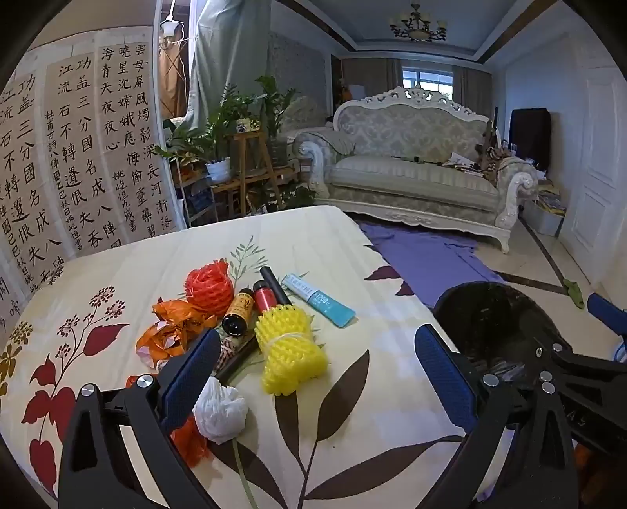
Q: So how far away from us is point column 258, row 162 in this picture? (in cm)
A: 138.5 cm
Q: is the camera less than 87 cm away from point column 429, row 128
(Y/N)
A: N
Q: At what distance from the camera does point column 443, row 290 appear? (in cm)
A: 114.2 cm
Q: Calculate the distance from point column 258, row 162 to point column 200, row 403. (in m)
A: 1.481 m
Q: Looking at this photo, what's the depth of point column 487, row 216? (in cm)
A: 137.4 cm
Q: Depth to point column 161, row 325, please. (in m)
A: 0.171 m
